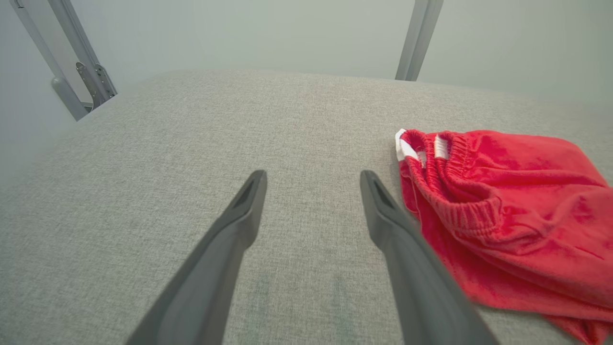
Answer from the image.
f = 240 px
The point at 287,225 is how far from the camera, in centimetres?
around 16.9 cm
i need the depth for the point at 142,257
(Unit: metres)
around 0.151 m
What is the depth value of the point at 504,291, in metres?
around 0.129 m
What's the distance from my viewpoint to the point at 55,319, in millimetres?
around 125 mm
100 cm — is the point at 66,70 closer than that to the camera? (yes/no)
yes
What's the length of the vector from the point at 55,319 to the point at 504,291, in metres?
around 0.260 m
